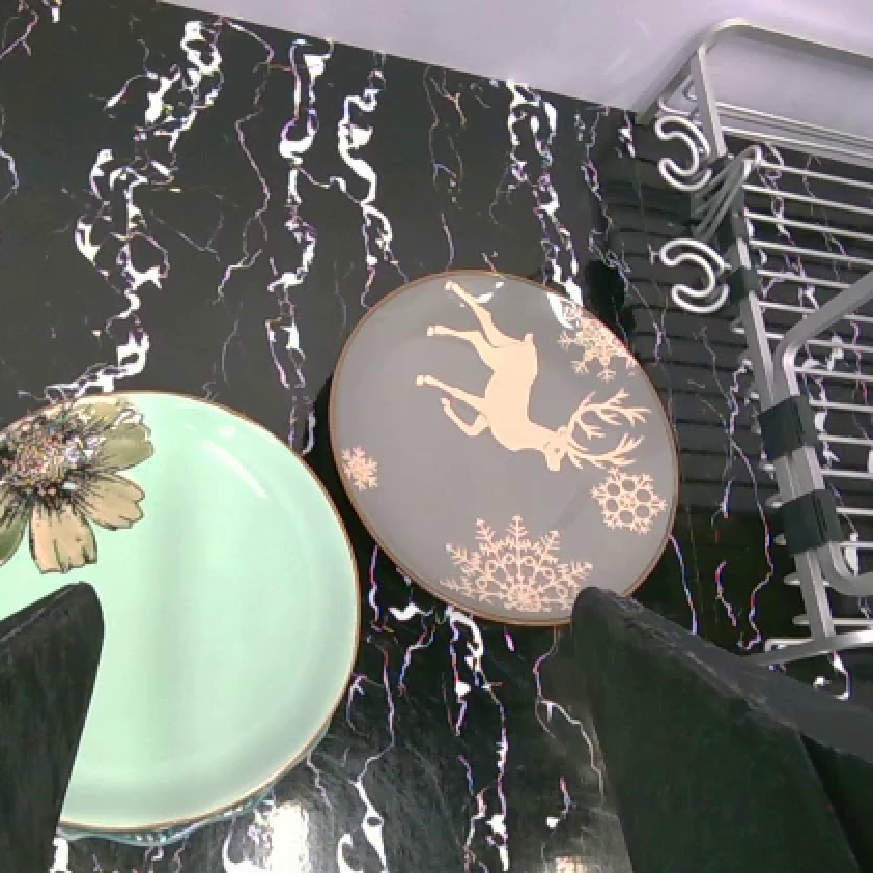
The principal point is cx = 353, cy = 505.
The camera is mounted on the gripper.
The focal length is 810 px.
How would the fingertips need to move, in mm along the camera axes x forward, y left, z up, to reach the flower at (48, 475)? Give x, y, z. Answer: 226, 140, 33
